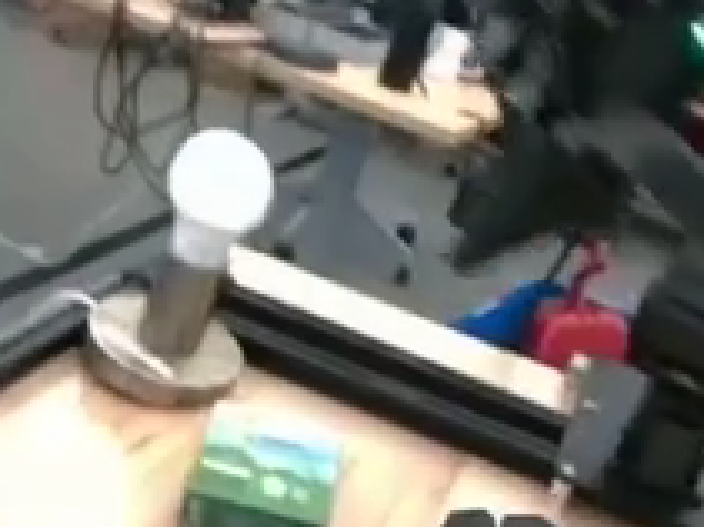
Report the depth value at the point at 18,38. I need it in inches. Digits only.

177.3

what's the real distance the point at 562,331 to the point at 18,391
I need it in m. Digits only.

1.681

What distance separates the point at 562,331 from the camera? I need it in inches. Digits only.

85.6

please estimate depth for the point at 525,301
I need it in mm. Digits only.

2260

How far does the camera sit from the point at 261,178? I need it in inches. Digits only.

24.6

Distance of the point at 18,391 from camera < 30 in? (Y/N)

Y

